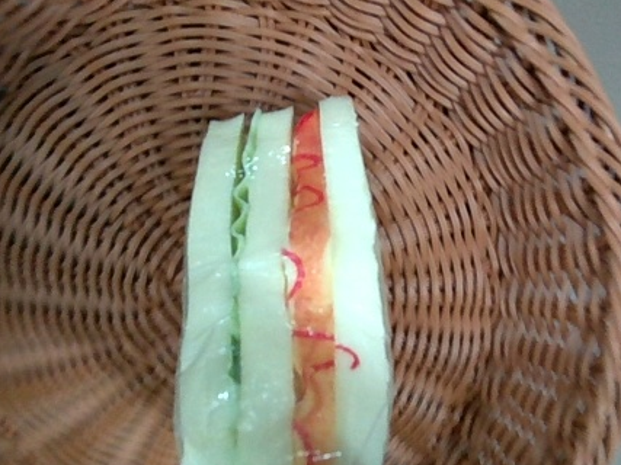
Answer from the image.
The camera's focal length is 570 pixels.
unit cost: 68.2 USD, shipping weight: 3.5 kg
- Looking at this photo, is the basket at (57, 212) or the sandwich at (284, 358) farther from where the picture was taken?
- The basket.
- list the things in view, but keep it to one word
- Sandwich, basket
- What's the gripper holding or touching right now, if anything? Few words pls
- Nothing visible, no gripper in view
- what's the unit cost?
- The unit cost is 68.2 USD.
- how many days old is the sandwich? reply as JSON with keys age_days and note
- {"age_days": null, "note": "can't tell the age from a photo"}
